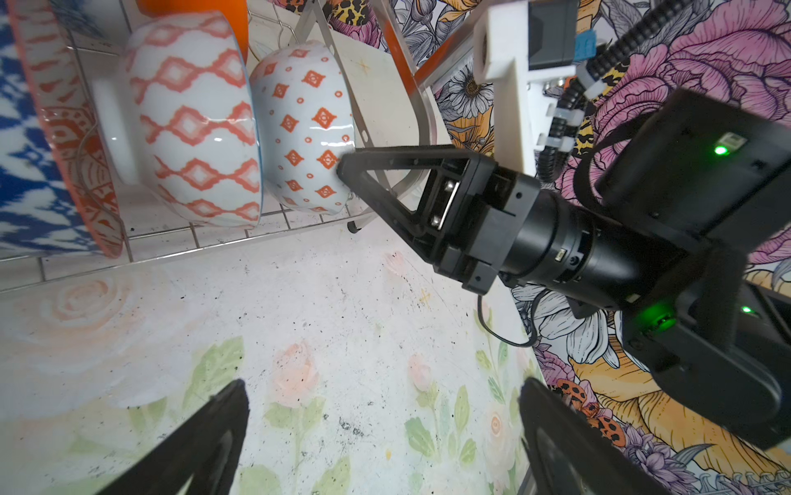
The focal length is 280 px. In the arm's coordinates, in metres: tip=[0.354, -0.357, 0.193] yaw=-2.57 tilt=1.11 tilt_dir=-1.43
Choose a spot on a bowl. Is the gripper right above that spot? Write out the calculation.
Bowl: pixel (300, 93)
Where the gripper would land: (235, 399)
Error right in the image ≈ -0.036 m (measured in the arm's xy plane; from this camera angle, the point appears right of the landing spot)
Error up in the image ≈ 0.147 m
Image right, in the arm's axes = (cos(yaw), sin(yaw)) = (cos(-2.57), sin(-2.57)) = (-0.841, -0.541)
Image up, in the arm's axes = (-sin(yaw), cos(yaw)) = (0.541, -0.841)
Move = error right × image right + error up × image up = -0.036 × (-0.841, -0.541) + 0.147 × (0.541, -0.841) = (0.110, -0.104) m
Goal = tip + move = (0.354, -0.357) + (0.110, -0.104) = (0.464, -0.461) m
Distance to move = √(0.110² + (-0.104)²) = 0.151 m
Lined up (within 0.02 m)? 0.151 ≥ 0.02, so no
